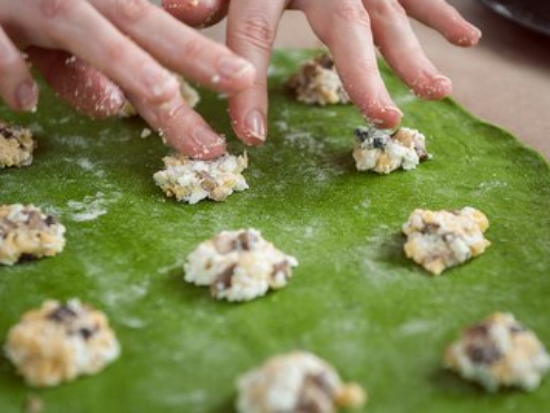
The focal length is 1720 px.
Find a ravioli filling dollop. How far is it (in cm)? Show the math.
Position in the image: (295, 395)
Opposite edges: (237, 398), (365, 392)
Apparent size = sqrt((365 - 237)**2 + (398 - 392)**2) = 128 px
Real size ~ 4.1 cm
Depth = focal length * real size / apparent size = 1720 * 4.1 / 128 = 55.1 cm
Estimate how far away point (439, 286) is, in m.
0.615
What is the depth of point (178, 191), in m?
0.661
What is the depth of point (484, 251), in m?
0.634
